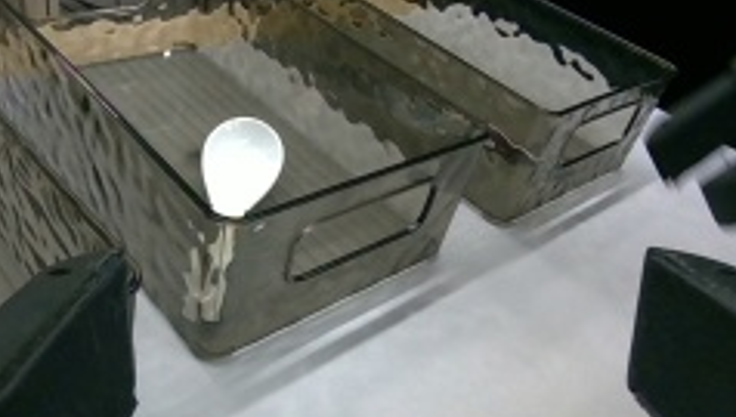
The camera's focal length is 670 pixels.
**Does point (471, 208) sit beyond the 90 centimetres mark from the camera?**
No

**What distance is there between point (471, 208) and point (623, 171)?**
14.5 centimetres

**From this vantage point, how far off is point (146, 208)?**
26.1 centimetres

